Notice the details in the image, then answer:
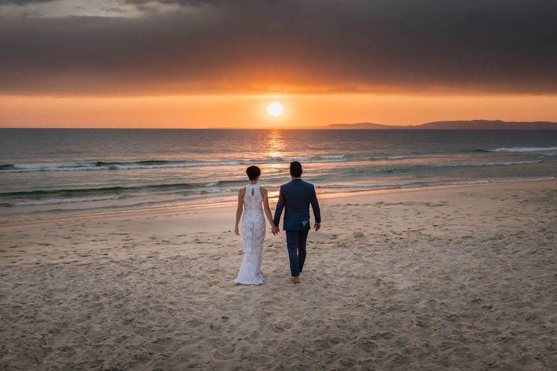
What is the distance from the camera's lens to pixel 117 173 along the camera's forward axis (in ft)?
97.1

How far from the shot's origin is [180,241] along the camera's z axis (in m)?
10.1

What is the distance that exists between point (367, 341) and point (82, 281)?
499 cm

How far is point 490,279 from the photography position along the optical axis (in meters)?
6.48

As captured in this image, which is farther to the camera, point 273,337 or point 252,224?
point 252,224

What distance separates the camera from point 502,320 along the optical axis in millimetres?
5078

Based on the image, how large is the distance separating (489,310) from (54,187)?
23237 mm

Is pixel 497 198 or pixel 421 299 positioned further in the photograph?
pixel 497 198

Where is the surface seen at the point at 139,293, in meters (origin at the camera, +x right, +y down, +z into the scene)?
(-2.21, 1.72, 6.25)

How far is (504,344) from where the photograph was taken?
453 cm

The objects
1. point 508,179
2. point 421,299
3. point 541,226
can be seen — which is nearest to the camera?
point 421,299

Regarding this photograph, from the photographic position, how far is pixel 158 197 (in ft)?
64.1

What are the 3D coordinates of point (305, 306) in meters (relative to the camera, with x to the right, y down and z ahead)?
(0.39, 1.75, 5.67)

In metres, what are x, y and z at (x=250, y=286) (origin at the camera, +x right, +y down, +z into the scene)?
(-0.45, 1.66, 6.44)

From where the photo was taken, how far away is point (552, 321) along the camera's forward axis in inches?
197

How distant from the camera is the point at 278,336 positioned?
15.9 ft

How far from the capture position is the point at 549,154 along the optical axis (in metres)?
46.6

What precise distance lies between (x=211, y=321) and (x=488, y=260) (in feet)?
17.8

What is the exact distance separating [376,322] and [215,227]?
730 cm

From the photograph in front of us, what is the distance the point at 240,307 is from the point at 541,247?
6613 mm

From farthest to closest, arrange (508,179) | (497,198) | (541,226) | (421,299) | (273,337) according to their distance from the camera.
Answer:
(508,179) > (497,198) > (541,226) > (421,299) > (273,337)

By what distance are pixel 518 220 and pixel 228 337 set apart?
32.2 feet

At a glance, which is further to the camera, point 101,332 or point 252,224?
point 252,224
